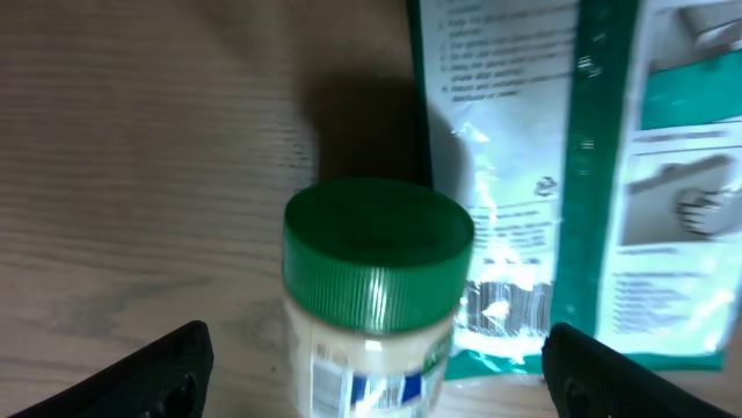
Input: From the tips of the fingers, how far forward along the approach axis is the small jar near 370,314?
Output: Around 0.5 inches to go.
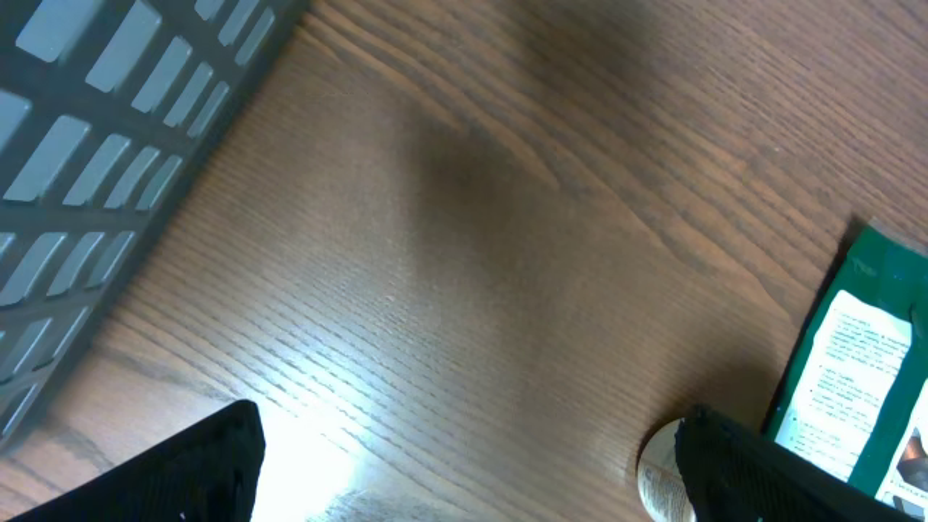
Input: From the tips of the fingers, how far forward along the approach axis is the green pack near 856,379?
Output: Around 5.5 inches to go.
